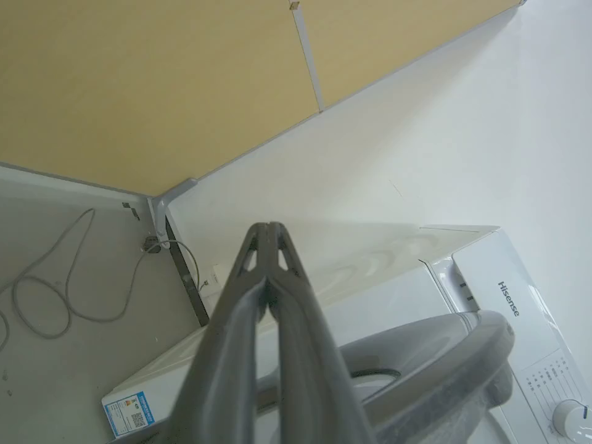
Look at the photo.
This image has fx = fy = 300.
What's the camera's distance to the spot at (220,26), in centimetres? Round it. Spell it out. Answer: Fifty-three centimetres
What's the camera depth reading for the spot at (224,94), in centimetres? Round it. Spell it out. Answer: Seventy-two centimetres
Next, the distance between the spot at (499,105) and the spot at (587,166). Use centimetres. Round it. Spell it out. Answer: Thirty centimetres
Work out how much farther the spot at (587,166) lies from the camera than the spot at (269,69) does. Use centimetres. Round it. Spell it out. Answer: Eighteen centimetres
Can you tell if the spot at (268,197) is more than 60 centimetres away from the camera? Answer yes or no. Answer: Yes
